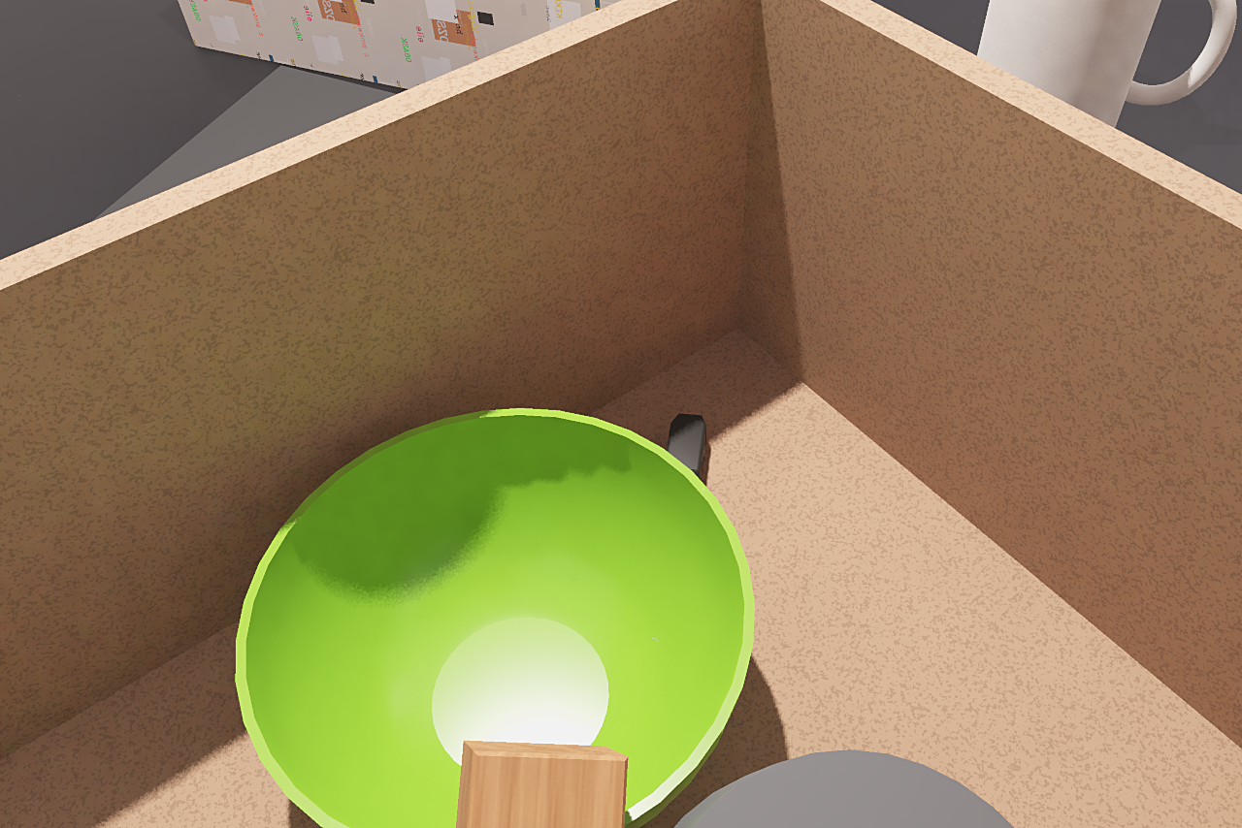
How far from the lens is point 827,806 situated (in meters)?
0.26

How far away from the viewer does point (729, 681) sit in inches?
12.14

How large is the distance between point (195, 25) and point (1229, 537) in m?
0.62

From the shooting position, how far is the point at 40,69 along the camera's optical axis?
651 mm

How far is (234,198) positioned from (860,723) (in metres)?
0.25

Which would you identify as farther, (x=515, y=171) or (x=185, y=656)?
(x=185, y=656)

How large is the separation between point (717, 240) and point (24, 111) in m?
0.45

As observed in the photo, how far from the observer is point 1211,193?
0.26m

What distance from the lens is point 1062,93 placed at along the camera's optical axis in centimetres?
51.4

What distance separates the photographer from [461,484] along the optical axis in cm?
37.4

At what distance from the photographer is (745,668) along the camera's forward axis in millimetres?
295

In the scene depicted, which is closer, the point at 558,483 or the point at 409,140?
the point at 409,140

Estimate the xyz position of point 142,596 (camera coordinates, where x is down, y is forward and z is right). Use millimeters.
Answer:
(61, 350, -159)

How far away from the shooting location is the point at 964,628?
0.37 meters

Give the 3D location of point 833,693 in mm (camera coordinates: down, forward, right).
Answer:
(95, 358, 72)

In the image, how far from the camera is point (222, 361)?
1.024ft

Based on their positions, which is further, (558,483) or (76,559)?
(558,483)

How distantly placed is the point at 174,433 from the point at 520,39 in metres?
0.33

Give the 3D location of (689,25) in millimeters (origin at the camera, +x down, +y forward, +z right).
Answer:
(-127, 344, 22)

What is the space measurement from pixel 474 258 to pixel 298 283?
0.201 feet

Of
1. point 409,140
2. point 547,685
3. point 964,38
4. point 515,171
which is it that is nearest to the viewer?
point 409,140

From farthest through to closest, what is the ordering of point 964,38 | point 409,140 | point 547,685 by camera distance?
point 964,38
point 547,685
point 409,140

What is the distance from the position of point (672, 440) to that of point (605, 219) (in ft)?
0.30
